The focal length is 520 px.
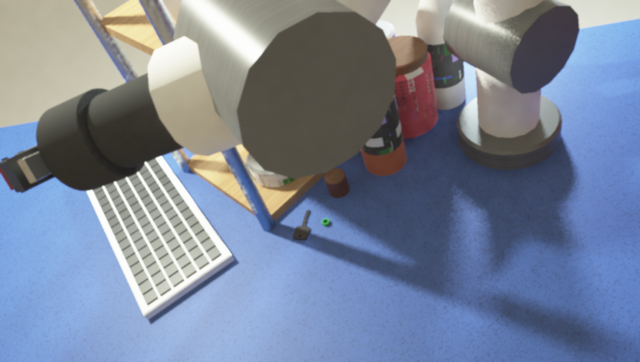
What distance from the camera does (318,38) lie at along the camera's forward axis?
0.260 m

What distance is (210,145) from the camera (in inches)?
12.78

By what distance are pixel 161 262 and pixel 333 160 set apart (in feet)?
1.493

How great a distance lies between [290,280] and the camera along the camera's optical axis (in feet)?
2.096

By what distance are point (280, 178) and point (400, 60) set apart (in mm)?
226

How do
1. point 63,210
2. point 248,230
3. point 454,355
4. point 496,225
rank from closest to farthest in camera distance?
point 454,355 → point 496,225 → point 248,230 → point 63,210

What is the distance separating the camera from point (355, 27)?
268 mm

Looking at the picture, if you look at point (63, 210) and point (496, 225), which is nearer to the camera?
point (496, 225)

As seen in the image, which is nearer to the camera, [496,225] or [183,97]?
[183,97]

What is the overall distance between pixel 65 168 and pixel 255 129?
0.160 metres

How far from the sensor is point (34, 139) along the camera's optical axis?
3.360 ft

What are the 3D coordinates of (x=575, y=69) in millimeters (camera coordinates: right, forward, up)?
(378, 766, 166)

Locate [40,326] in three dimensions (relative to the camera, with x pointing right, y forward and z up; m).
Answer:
(-0.374, 0.691, -0.195)

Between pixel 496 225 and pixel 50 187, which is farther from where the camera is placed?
pixel 50 187

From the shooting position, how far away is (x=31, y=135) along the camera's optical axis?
103.9 cm

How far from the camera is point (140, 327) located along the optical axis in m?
0.648

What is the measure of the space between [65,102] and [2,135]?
0.862 metres

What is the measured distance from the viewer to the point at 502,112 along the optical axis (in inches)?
24.95

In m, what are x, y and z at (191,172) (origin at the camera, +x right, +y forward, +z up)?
(-0.207, 0.831, 0.014)

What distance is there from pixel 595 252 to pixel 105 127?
19.94 inches

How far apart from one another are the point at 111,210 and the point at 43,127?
467 millimetres

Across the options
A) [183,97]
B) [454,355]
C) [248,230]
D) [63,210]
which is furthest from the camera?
[63,210]

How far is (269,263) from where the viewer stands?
2.182ft
